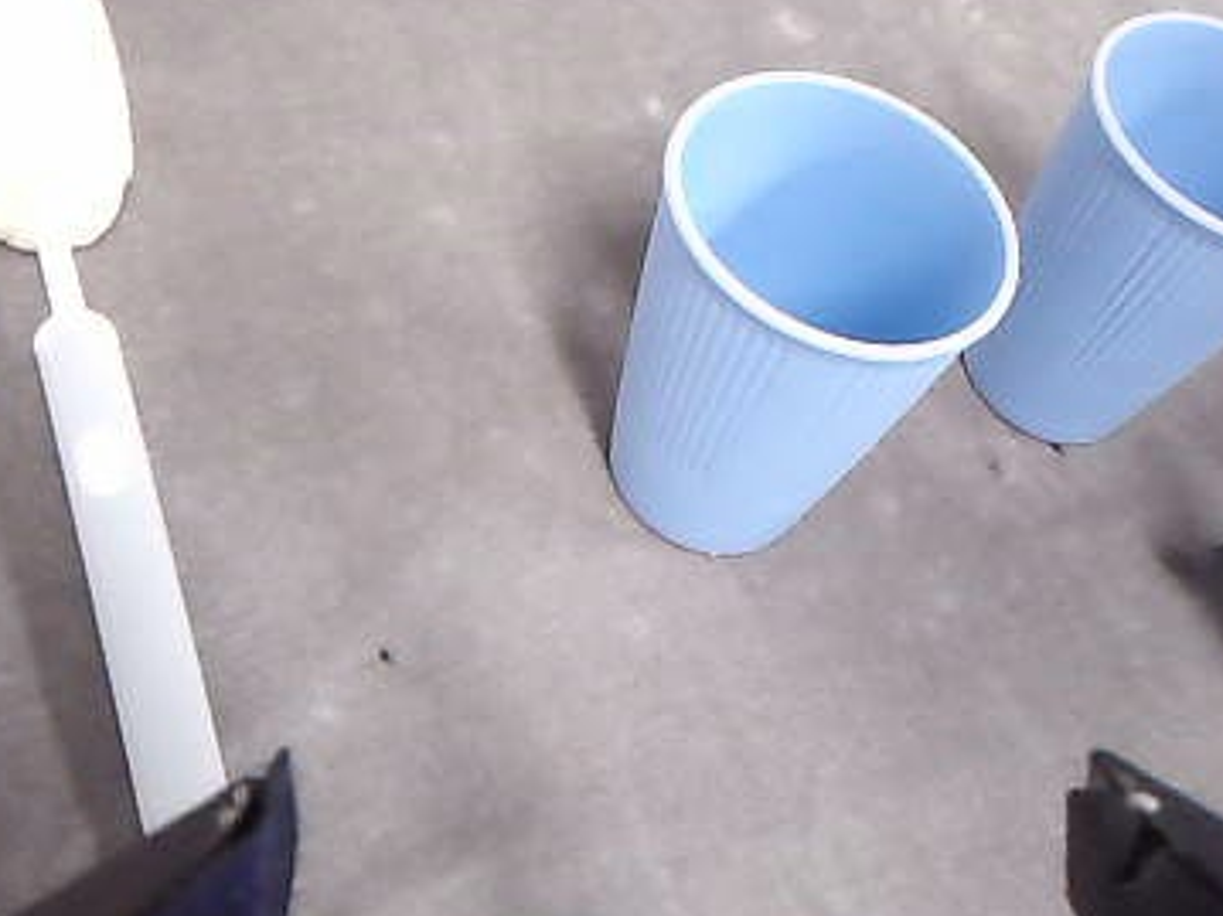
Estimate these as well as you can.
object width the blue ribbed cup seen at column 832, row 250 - 7.2 centimetres.
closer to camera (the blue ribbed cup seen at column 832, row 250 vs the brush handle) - The brush handle.
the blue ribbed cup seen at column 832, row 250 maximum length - 11.5 centimetres.
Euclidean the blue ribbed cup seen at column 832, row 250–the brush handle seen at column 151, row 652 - 19.3 centimetres.
